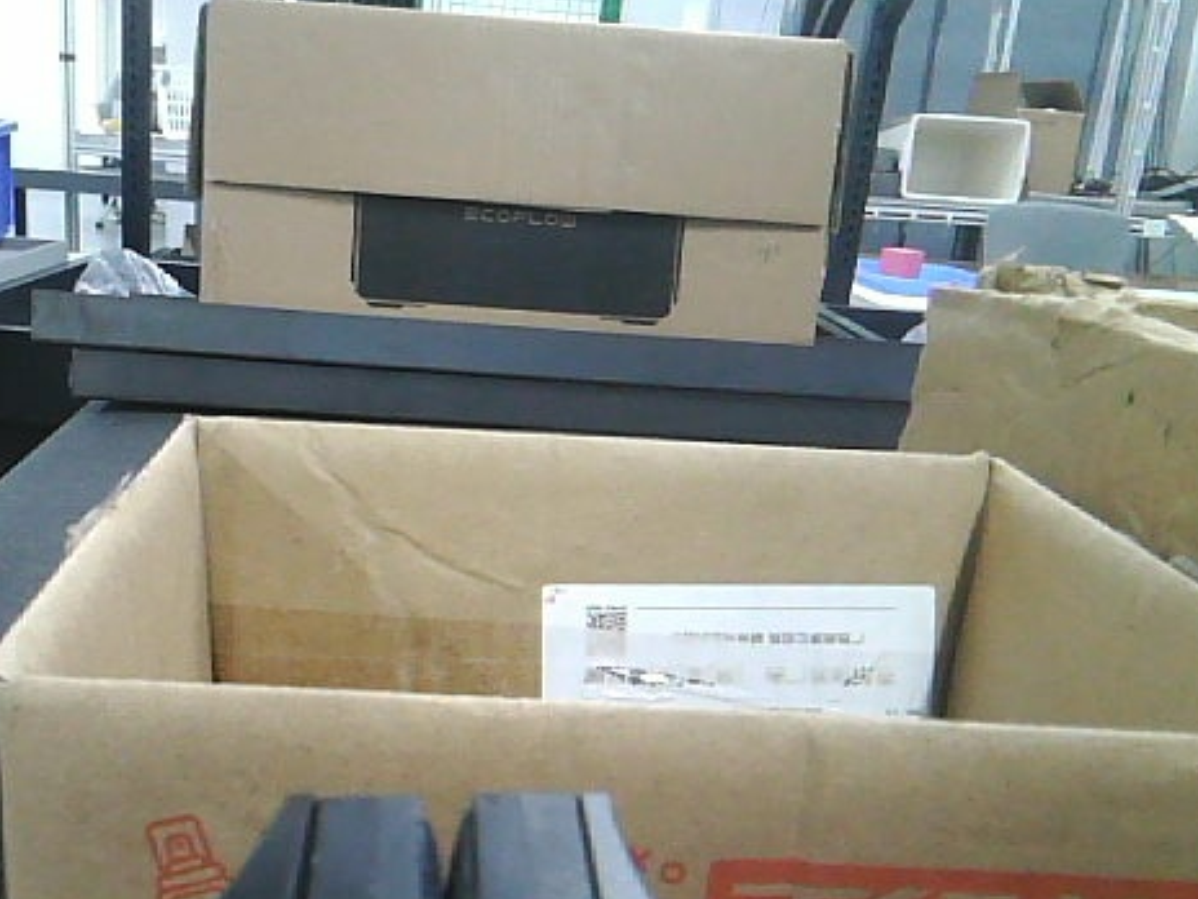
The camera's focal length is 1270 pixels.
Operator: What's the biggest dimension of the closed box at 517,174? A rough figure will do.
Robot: 18 inches
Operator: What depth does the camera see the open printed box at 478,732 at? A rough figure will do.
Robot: 8 inches
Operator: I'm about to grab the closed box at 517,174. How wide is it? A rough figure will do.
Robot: 8 inches
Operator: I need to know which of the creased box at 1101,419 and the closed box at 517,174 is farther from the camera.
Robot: the closed box
